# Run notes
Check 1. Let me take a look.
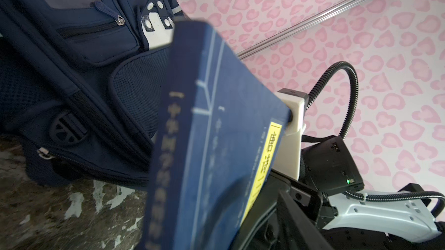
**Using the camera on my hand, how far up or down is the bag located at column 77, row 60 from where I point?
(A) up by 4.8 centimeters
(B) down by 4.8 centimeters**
(A) up by 4.8 centimeters

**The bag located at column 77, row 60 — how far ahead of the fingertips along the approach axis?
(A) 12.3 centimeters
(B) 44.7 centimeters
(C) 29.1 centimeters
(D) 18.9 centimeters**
(A) 12.3 centimeters

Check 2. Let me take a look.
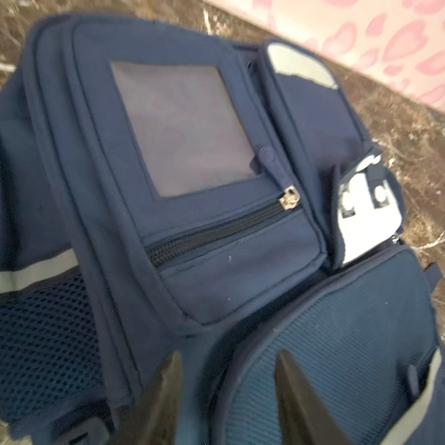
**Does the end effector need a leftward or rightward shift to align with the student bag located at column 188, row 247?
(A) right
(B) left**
(B) left

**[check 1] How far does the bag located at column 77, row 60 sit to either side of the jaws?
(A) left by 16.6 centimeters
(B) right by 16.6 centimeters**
(A) left by 16.6 centimeters

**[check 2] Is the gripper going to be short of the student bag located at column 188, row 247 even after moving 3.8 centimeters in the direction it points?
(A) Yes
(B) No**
(A) Yes

